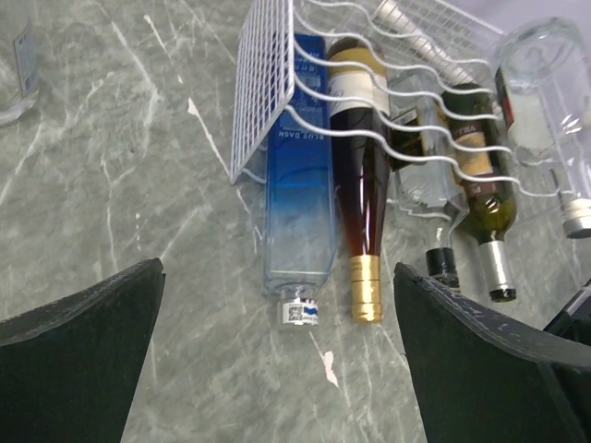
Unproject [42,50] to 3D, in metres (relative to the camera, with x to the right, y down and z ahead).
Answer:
(-0.238, -0.161, 0.371)

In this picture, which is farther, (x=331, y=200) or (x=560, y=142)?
(x=560, y=142)

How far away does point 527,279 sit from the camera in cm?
55.8

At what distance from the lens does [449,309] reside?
0.097 metres

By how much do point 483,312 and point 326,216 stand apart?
251 mm

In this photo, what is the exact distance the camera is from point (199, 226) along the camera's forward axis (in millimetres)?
373

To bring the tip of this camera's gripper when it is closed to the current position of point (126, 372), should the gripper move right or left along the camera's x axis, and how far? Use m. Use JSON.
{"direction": "left", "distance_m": 0.044}

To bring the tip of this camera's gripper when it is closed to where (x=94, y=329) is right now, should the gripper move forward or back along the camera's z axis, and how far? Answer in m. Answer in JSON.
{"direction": "back", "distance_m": 0.050}

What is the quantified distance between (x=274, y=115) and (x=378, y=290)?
7.61 inches

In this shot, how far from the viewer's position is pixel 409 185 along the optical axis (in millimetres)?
473

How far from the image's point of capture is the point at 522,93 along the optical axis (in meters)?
0.473

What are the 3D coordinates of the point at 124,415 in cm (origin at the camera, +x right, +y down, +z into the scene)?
(-5.2, 5.9, 11.9)

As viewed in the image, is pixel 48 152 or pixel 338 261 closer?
pixel 48 152

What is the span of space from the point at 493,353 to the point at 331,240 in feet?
0.858

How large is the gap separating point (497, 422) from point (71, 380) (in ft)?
0.294

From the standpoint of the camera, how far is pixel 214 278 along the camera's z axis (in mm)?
360

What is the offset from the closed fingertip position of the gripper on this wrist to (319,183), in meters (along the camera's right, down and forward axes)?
(0.028, -0.052, 0.208)

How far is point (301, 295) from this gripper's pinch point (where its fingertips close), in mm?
178

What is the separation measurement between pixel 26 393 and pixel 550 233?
2.350 ft

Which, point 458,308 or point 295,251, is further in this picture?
point 295,251

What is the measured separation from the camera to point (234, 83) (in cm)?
45.8

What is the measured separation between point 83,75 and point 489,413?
0.426 meters

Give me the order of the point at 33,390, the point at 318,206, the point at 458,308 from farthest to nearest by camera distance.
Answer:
the point at 318,206
the point at 458,308
the point at 33,390

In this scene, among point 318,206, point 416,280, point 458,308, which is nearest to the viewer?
point 458,308

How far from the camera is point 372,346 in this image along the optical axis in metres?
0.405

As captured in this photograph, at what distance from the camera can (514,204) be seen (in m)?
0.485

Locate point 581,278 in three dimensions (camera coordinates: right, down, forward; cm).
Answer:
(44.8, 8.9, 61.9)
